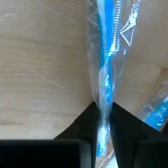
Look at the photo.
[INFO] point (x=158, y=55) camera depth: 3.7 inches
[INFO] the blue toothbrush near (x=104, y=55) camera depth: 3.5 inches
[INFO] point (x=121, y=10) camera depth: 3.2 inches
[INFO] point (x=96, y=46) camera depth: 3.4 inches
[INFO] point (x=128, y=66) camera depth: 3.8 inches
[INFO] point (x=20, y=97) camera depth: 3.8 inches
